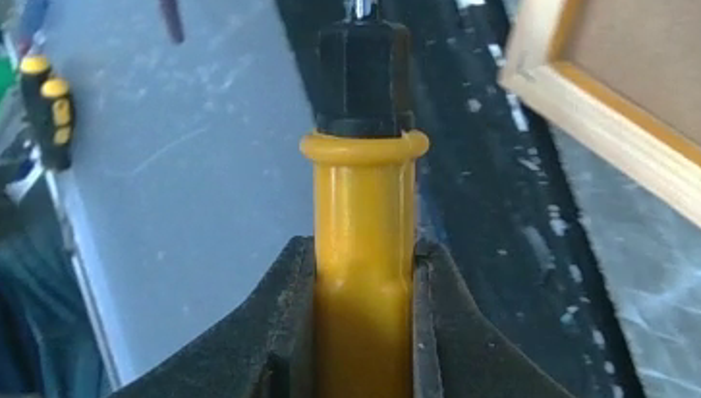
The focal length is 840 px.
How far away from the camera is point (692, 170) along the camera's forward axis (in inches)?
8.36

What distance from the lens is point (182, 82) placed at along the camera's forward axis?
481 millimetres

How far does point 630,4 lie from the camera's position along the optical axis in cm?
22.2

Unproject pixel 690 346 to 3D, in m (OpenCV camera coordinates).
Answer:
(0.101, 0.044, 0.245)

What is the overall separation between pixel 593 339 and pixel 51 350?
3.320 feet

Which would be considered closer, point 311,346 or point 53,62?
point 311,346

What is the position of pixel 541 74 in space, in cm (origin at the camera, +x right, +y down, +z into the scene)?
(5.6, -3.7, 24.2)

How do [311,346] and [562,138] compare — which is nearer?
[311,346]

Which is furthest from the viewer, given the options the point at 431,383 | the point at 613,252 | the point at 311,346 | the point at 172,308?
the point at 172,308

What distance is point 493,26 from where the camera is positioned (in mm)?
278

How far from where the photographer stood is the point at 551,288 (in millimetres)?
286

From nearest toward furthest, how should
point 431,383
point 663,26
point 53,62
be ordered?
point 431,383
point 663,26
point 53,62

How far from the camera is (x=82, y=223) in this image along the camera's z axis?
0.703 meters

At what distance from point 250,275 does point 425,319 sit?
370 millimetres

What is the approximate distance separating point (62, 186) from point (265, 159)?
366mm

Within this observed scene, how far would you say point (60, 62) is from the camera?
647mm

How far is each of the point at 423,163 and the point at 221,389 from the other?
24.6cm

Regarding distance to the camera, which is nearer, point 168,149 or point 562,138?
point 562,138

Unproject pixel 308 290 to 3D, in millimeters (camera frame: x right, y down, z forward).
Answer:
(-6, 13, 119)

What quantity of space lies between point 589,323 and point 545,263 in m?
0.025

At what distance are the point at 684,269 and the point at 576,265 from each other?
0.041 meters

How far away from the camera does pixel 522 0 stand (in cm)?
26.7

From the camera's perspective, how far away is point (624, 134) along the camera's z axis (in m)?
0.225
